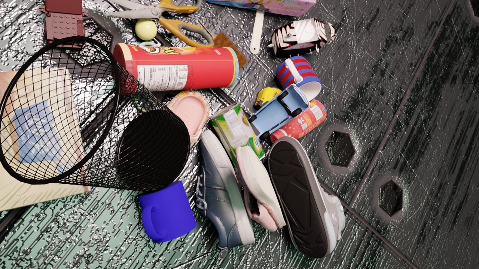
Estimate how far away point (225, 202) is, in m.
0.60
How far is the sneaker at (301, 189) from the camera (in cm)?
73.4
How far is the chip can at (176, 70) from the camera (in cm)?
62.9
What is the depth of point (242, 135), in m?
0.65
